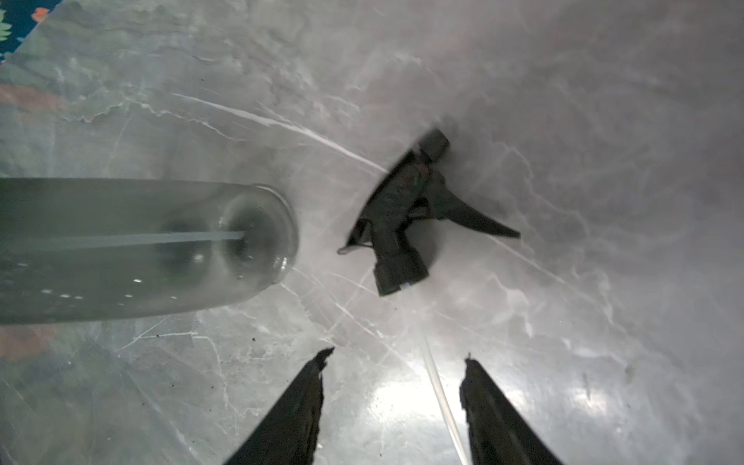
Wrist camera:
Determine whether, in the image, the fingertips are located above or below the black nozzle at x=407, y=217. below
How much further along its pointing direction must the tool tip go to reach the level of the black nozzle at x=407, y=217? roughly 7.7 cm
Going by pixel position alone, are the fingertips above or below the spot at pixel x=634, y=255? below
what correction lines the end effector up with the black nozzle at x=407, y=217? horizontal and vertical right 1.2 cm; up 2.4 cm
